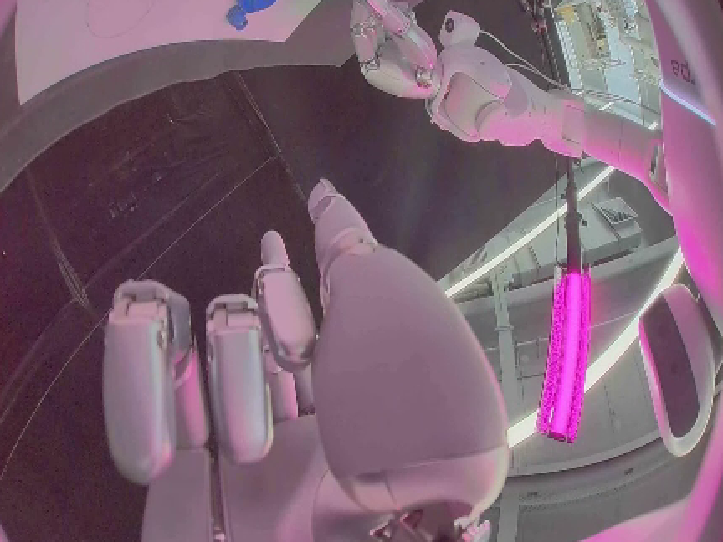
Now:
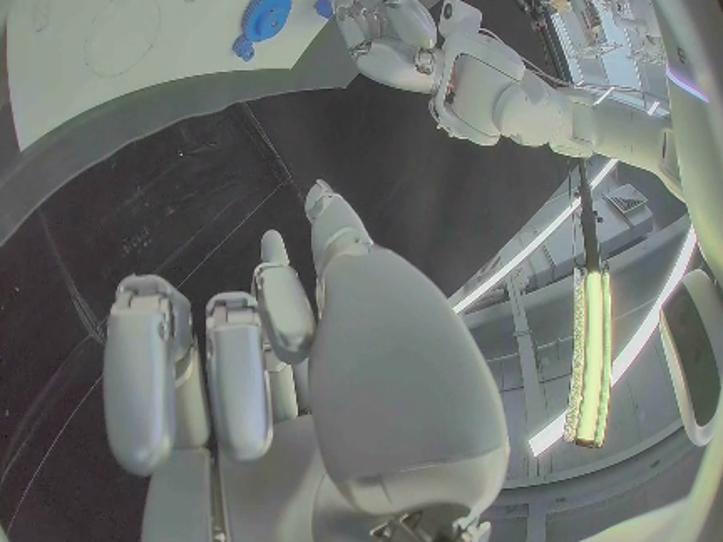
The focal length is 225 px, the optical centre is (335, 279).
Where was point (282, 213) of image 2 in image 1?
[271, 188]
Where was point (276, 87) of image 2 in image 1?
[269, 59]
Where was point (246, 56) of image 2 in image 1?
[239, 25]
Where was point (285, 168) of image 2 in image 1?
[275, 142]
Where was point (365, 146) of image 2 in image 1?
[357, 127]
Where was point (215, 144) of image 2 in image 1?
[206, 113]
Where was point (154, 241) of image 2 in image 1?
[141, 207]
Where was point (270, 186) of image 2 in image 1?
[259, 159]
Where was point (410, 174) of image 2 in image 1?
[400, 159]
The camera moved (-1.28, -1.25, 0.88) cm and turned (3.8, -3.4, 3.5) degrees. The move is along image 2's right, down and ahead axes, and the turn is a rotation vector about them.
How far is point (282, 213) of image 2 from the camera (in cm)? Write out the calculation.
Match in image 1: (271, 188)
Lens distortion: too large to triangulate
Depth ~ 94.6 cm
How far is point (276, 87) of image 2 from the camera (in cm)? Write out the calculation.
Match in image 1: (269, 59)
Lens distortion: too large to triangulate
Depth ~ 37.3 cm
